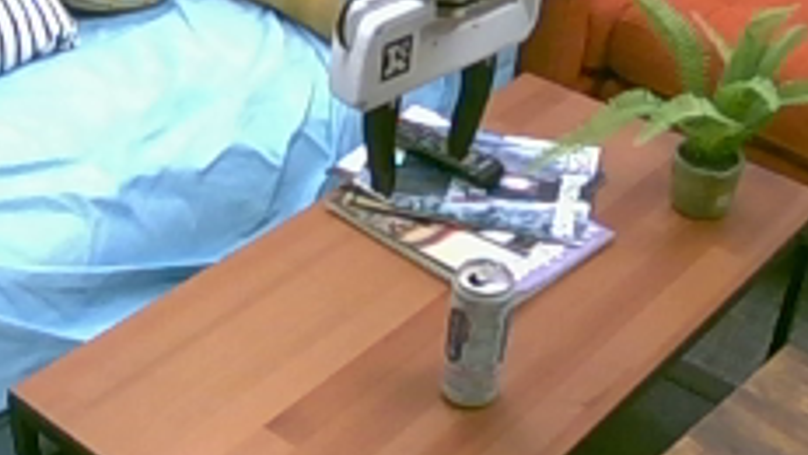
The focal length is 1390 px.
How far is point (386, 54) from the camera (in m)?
0.998
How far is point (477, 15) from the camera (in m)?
1.054
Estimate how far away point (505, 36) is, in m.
1.086
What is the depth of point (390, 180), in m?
1.085
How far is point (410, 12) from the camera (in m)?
0.994
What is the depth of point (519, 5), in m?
1.080
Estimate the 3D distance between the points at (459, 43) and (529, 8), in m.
0.079
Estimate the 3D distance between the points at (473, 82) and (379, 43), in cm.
14.4
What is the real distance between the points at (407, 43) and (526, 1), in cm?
12.9
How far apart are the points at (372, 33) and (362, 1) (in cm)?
2.3
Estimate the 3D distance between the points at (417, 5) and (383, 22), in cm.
3.5
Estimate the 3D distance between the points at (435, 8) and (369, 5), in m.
0.057
